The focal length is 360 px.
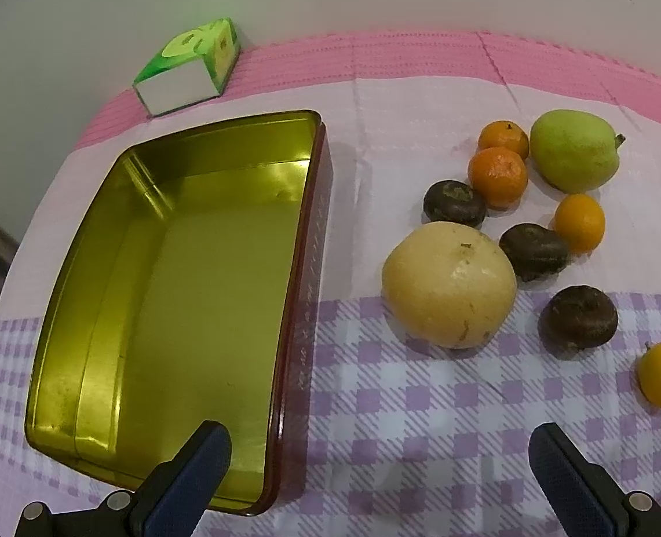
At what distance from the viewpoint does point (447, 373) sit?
6.65 inches

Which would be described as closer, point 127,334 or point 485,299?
point 485,299

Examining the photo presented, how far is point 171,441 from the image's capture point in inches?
6.84

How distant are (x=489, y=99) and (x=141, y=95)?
370 mm

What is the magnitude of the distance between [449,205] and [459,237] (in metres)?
0.048

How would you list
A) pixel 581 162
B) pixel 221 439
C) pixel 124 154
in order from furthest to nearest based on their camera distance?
1. pixel 124 154
2. pixel 581 162
3. pixel 221 439

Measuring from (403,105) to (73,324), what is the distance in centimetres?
31.3

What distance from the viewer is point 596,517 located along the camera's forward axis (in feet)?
0.155

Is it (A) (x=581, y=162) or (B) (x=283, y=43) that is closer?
(A) (x=581, y=162)

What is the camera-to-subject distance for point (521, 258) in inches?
6.75

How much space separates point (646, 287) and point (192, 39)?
50.0 centimetres

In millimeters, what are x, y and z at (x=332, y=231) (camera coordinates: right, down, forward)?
(1, -24, 228)

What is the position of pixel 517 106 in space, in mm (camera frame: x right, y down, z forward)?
(166, -159, 277)

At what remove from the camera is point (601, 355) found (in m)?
0.156

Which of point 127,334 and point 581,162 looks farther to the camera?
point 127,334

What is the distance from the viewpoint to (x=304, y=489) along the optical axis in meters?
0.151

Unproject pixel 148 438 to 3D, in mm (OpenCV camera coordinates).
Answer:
(-114, 95, 177)

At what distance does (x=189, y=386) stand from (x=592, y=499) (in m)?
0.199

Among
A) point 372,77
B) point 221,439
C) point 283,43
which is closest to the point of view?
point 221,439

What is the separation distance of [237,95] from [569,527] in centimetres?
42.1

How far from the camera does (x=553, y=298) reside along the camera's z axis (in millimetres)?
167

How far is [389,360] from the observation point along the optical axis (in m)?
0.178

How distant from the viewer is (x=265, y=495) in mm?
111
